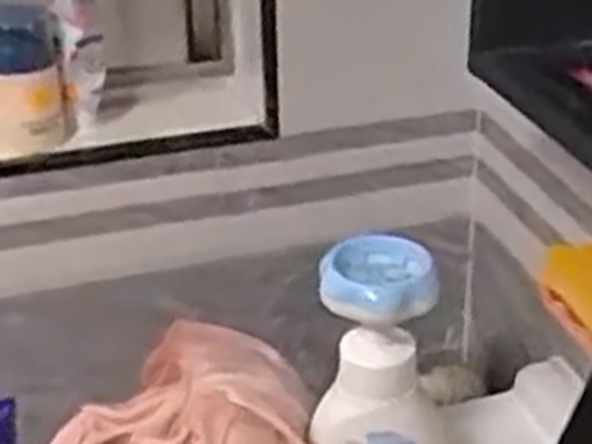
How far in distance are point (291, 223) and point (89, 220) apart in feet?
0.51

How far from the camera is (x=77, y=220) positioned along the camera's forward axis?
0.88m

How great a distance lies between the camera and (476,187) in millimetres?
988

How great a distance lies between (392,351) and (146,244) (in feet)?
0.90

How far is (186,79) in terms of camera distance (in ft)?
3.13

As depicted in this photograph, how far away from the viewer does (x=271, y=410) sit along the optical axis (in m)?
0.71

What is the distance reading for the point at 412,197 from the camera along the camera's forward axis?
0.99m

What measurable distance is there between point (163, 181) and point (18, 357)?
17.8 centimetres

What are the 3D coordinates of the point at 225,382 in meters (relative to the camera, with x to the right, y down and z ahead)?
(-0.042, 0.098, 0.721)

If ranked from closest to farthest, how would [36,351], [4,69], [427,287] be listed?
[427,287], [4,69], [36,351]

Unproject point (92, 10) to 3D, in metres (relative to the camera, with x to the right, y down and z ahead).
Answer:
(-0.147, -0.154, 0.878)

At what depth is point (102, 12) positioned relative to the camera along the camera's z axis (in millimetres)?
906

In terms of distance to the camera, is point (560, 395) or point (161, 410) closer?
point (161, 410)

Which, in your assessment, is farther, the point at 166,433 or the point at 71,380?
the point at 71,380

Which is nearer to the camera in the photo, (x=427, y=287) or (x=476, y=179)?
(x=427, y=287)

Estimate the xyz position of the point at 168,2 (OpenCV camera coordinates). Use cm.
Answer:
(-10.5, -18.1, 98.8)

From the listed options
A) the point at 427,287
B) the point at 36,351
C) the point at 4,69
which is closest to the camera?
the point at 427,287

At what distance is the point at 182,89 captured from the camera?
3.092 ft

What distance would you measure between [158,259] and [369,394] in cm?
27.3

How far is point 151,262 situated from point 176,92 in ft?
0.44

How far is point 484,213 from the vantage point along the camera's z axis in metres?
0.99

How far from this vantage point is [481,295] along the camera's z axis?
3.431 ft

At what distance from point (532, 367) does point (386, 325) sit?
0.21 metres
